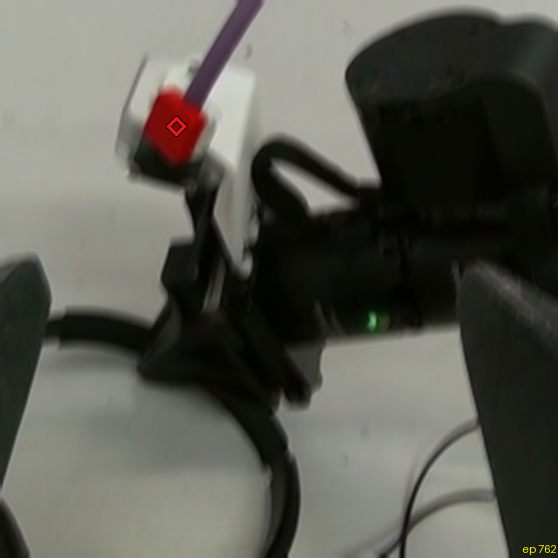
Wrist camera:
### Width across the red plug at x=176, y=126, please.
2.0 centimeters

